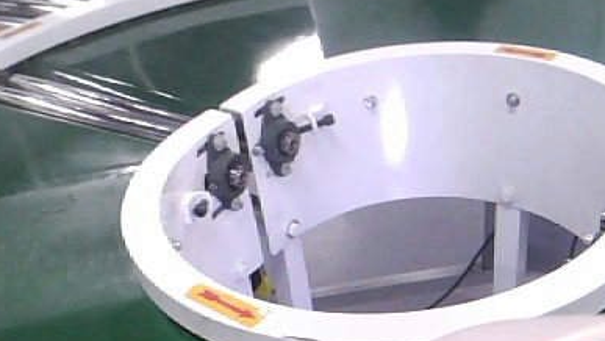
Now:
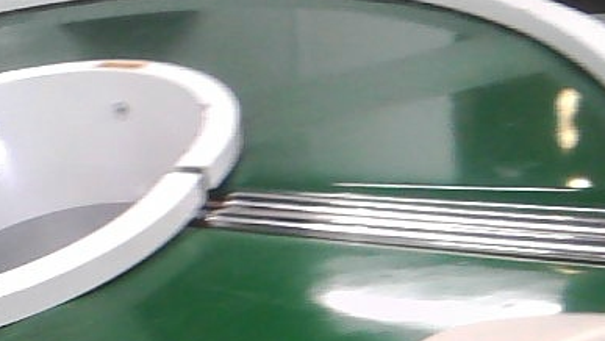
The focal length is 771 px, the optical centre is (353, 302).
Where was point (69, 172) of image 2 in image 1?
[436, 160]
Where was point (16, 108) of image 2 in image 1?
[402, 86]
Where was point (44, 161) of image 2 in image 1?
[414, 145]
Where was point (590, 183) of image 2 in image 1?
out of view
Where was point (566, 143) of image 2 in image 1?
out of view
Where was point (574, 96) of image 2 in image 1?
out of view
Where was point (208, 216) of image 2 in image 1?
out of view
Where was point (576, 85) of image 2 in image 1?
out of view
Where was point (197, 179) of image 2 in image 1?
out of view
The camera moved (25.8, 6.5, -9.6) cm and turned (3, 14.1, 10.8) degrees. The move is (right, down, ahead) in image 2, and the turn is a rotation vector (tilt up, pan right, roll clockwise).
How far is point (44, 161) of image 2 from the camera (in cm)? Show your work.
Match in image 1: (414, 145)
Lens distortion: small
Corrected for the turn = (414, 145) rotated by (-3, -14.1, -10.8) degrees = (197, 194)
Parallax in x = 197 - 44 = 153 px
Pixels from centre = 197 - 353 = -156 px
Depth = (focal length * move right - pixels from centre * move ahead) / parallax = (771 * 25.8 - (-156) * (-9.6)) / 153 = (19891.8 - 1497.6) / 153 = 18394.2 / 153 = 120.2 cm
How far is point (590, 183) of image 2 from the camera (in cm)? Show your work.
Match in image 1: out of view, so can't triangulate
Depth ~ 84.7 cm
